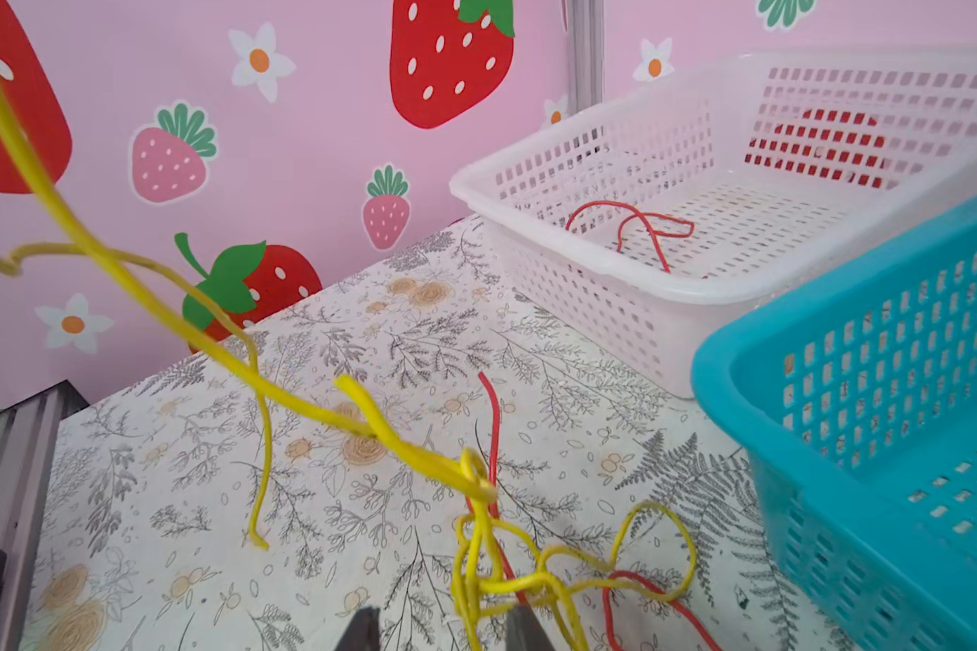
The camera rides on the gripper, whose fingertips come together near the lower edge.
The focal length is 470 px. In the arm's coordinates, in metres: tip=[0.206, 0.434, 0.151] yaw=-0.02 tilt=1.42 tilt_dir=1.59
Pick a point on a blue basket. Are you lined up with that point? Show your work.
Blue basket: at (916, 393)
Going straight down, the gripper lands: below the picture
Error right in the picture ≈ 0.213 m
Error up in the picture ≈ 0.125 m
Picture right, in the arm's axes = (cos(yaw), sin(yaw)) = (cos(-0.02), sin(-0.02)) = (1.000, -0.020)
Picture up, in the arm's axes = (-sin(yaw), cos(yaw)) = (0.020, 1.000)
Move = error right · picture right + error up · picture up = 0.213 · (1.000, -0.020) + 0.125 · (0.020, 1.000) = (0.215, 0.121) m
New position = tip + move = (0.206, 0.434) + (0.215, 0.121) = (0.421, 0.555) m
Length of the move = √(0.215² + 0.121²) = 0.247 m
Lined up (within 0.02 m)? 0.247 ≥ 0.02, so no
